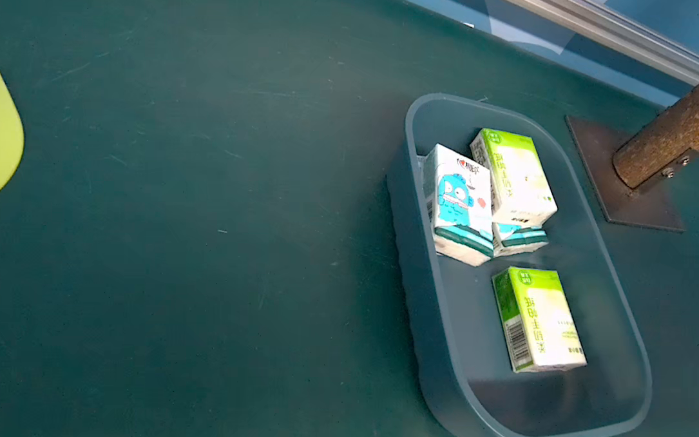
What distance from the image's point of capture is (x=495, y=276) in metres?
0.332

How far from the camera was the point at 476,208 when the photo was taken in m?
0.313

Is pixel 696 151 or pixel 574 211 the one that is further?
pixel 696 151

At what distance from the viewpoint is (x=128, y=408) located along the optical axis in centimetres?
23.0

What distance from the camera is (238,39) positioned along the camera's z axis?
1.173 feet

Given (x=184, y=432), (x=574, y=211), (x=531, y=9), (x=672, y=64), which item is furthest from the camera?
(x=672, y=64)

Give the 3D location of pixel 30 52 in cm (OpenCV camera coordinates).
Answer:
(-19.6, -9.8, 29.6)

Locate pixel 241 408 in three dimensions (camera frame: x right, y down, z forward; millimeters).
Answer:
(-55, 94, 244)

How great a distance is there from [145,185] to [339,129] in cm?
14.2

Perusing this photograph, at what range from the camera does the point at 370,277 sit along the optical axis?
300mm

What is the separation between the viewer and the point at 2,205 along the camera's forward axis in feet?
0.827

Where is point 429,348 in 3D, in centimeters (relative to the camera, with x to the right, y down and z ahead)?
(5.0, 7.4, 26.2)

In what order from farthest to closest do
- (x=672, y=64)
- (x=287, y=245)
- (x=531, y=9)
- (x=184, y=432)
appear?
(x=672, y=64) > (x=531, y=9) > (x=287, y=245) > (x=184, y=432)

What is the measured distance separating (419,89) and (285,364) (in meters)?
0.265

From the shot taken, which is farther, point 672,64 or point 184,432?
point 672,64

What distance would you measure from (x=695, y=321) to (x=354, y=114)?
0.393 m

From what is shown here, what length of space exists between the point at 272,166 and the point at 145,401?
0.151 m

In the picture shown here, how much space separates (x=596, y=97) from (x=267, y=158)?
45.2 cm

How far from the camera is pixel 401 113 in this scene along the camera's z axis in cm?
38.5

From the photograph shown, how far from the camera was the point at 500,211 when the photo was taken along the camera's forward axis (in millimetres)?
326

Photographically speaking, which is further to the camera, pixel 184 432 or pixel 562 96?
pixel 562 96

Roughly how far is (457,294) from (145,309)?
200mm

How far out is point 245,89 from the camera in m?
0.337
